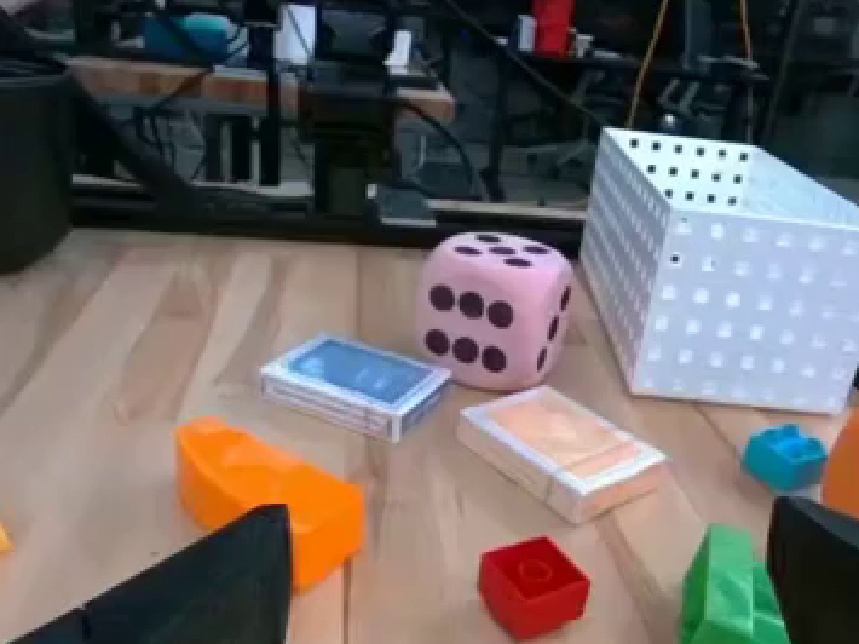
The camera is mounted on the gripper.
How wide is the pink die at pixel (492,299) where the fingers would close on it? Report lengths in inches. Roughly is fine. 4 in
